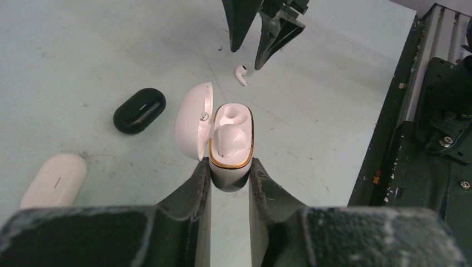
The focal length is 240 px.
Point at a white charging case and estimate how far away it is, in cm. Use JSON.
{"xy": [58, 181], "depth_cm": 21.7}
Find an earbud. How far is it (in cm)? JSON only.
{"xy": [241, 70], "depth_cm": 34.7}
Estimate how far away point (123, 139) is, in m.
0.272
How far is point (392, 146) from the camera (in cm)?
31.2
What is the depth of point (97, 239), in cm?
3.2
